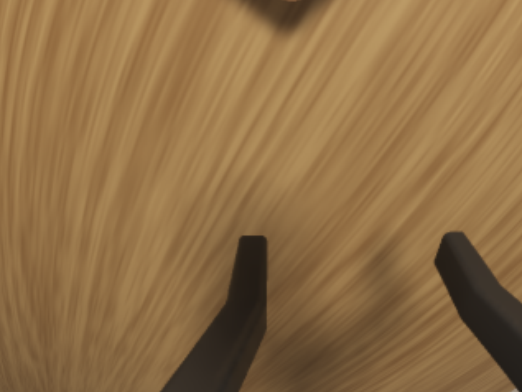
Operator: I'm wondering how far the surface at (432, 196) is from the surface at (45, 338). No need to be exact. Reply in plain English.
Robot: It's about 16 in.
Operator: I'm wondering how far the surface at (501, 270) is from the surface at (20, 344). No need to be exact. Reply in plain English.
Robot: It's about 20 in.
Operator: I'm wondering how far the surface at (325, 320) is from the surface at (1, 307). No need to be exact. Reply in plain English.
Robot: It's about 13 in.
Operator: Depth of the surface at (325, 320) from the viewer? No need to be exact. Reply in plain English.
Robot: It's roughly 10 in from the lens.
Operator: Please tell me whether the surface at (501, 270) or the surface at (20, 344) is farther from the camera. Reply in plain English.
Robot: The surface at (20, 344), by depth.
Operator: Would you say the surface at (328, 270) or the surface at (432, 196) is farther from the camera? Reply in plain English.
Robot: The surface at (328, 270) is deeper.
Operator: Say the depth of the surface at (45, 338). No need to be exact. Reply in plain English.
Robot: 13 in or so.
